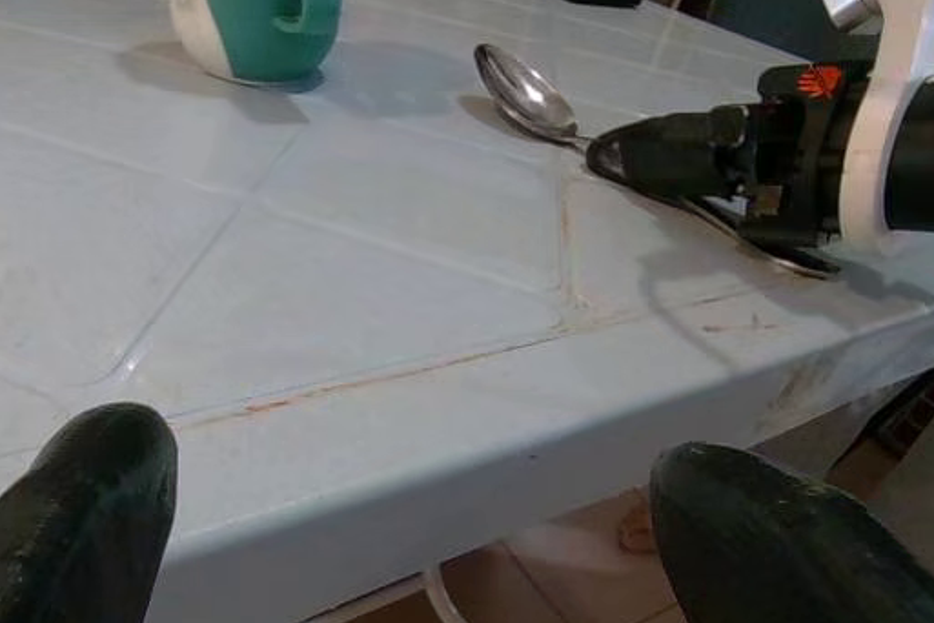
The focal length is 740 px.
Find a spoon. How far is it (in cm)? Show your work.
Position in the image: (528, 102)
Edges: (475, 49), (574, 148)
Apparent size = √((574 − 475)² + (148 − 49)²) = 140 px
Physical size ≈ 6.7 cm
Distance = focal length × physical size ÷ apparent size = 740 × 6.7 ÷ 140 = 35.4 cm
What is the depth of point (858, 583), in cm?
6.4
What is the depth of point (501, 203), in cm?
28.0
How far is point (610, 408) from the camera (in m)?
0.19
